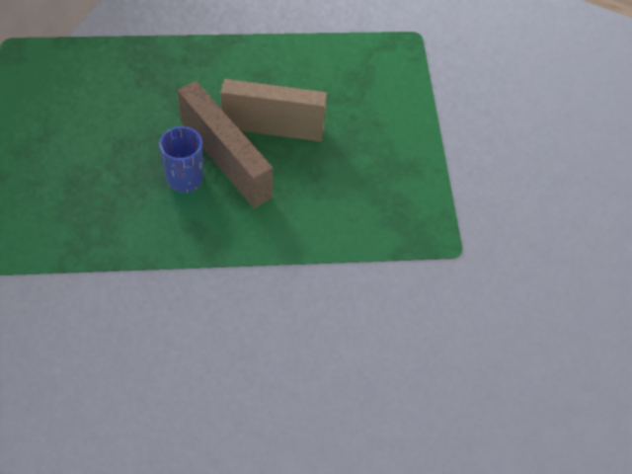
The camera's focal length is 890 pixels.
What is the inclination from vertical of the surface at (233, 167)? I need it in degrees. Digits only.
0
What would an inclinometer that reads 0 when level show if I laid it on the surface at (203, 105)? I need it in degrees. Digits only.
0
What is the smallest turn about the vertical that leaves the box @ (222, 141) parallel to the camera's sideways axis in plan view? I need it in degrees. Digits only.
53
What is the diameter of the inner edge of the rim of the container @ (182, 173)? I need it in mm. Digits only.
39
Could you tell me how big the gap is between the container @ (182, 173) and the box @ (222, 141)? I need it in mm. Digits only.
16
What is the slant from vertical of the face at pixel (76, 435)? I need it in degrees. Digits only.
90
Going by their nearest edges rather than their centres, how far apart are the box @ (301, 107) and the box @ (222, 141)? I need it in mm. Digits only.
9
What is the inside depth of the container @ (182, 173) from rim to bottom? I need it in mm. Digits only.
58
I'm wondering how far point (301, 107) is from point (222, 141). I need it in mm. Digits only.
96
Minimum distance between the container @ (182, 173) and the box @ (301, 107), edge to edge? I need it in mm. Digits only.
57
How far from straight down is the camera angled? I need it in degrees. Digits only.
32
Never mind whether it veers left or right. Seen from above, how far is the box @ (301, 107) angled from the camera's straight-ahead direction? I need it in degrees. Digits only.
87
